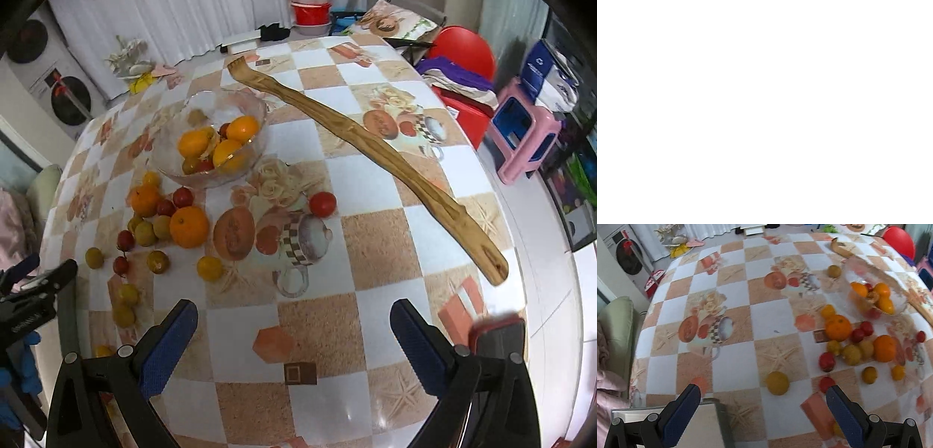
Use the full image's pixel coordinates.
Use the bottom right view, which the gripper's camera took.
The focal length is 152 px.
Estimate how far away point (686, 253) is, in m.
1.534
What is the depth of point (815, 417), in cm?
15.3
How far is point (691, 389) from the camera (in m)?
0.096
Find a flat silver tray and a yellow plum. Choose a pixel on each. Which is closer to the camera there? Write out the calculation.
Flat silver tray: pixel (702, 444), depth ≈ 14.1 cm
Yellow plum: pixel (777, 383), depth ≈ 16.1 cm
Depths: 14.1 < 16.1
Closer: flat silver tray
